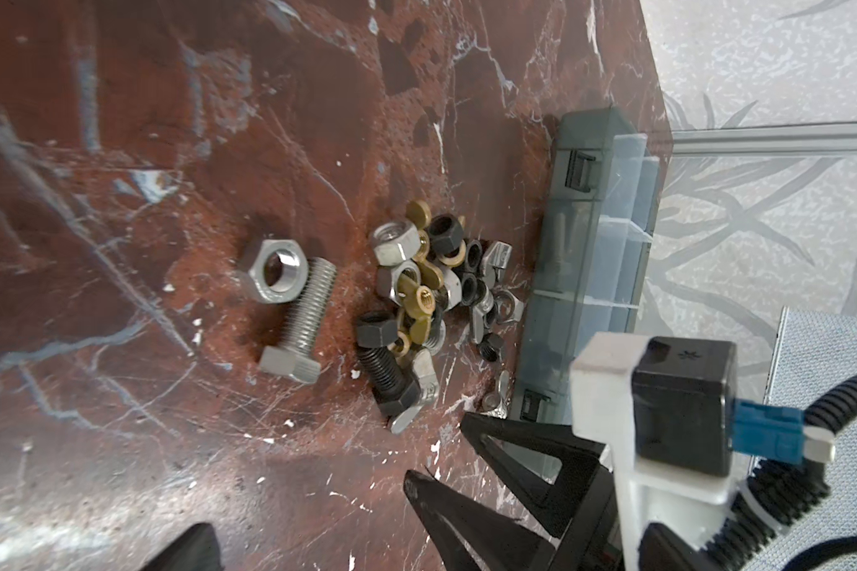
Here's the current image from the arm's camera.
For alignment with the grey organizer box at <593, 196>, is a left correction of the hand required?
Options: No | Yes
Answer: No
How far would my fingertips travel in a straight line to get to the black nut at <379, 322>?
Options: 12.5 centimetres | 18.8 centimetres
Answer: 12.5 centimetres
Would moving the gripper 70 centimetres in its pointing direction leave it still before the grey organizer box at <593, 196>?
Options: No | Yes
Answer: No
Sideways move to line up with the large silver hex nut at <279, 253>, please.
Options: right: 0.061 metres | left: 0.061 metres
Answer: left: 0.061 metres
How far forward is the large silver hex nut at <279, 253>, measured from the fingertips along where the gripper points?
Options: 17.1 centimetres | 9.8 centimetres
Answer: 9.8 centimetres
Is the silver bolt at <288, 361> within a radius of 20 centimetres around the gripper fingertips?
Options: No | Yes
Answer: Yes
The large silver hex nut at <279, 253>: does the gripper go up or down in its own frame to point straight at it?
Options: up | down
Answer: up
